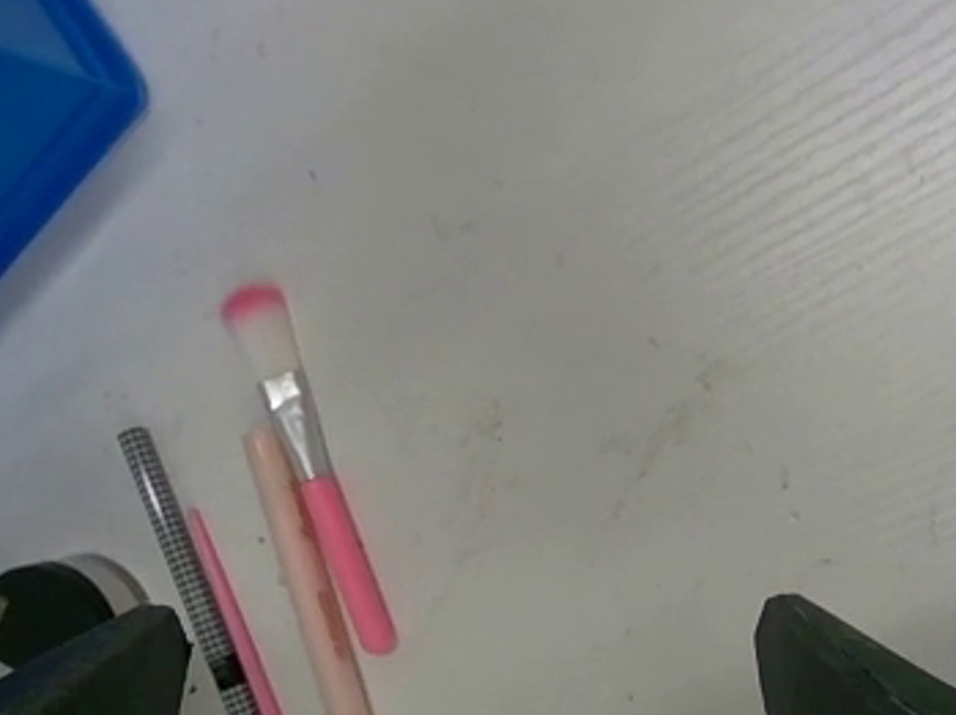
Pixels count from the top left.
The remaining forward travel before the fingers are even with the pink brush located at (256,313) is 18.2 centimetres.
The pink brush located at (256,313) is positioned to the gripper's left.
